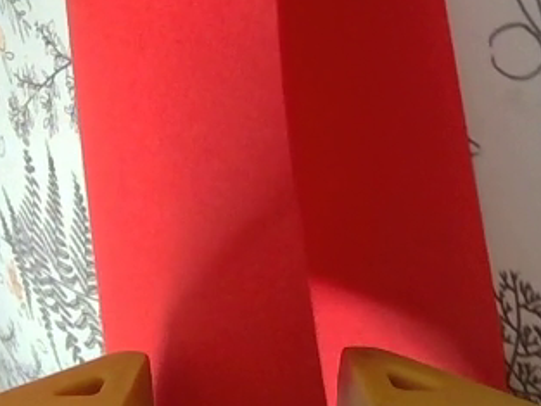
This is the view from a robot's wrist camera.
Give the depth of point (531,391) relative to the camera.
9.2 centimeters

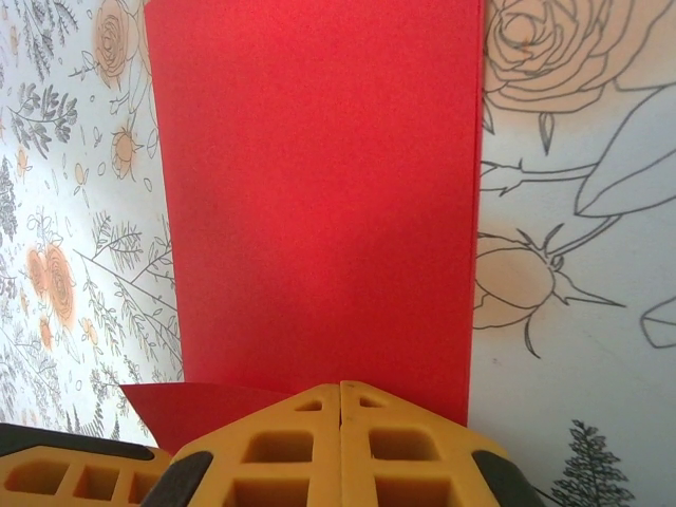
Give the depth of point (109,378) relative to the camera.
19.6 centimeters

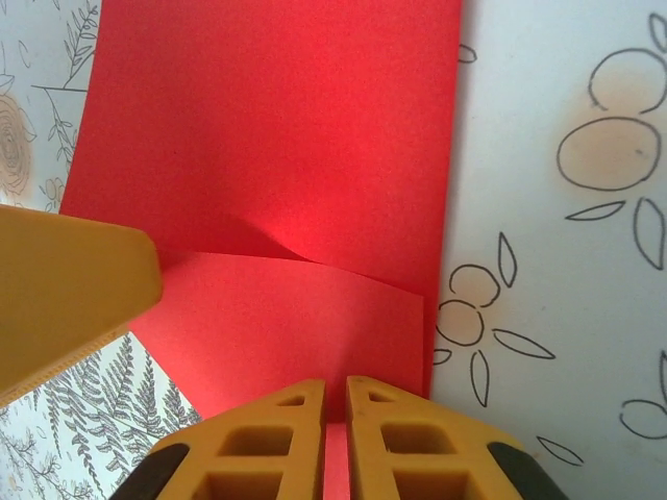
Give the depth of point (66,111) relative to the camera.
14.3 centimeters

